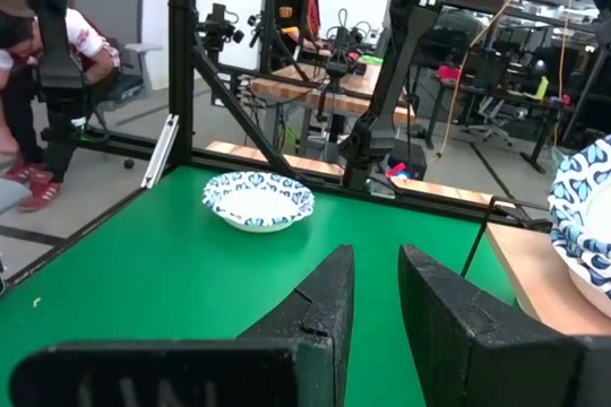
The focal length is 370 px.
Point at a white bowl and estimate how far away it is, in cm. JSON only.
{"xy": [261, 201], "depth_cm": 69.7}
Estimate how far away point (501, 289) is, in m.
0.617
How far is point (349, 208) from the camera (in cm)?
79.3
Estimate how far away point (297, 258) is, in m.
0.594
